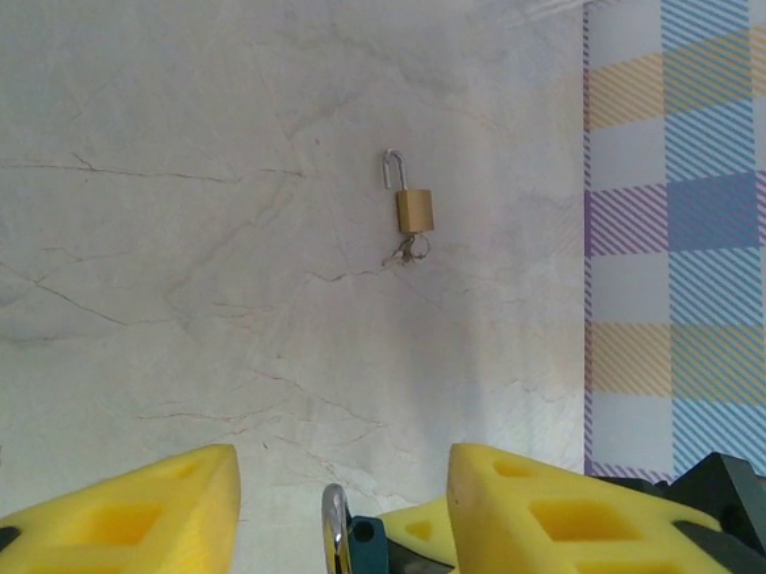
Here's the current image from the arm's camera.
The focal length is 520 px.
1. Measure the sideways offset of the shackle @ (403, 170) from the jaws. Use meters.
Roughly 0.038 m right.
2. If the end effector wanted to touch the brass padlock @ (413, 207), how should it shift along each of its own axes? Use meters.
Move the gripper 0.043 m right, 0.022 m down and 0.216 m forward.
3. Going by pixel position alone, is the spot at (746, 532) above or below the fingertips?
In the shot, the spot at (746, 532) is below the fingertips.
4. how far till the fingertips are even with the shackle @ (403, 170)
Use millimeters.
230 mm along the approach axis.
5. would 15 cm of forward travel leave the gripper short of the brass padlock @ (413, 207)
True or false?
true
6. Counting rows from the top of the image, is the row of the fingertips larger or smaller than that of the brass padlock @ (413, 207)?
The row number is larger for the fingertips.
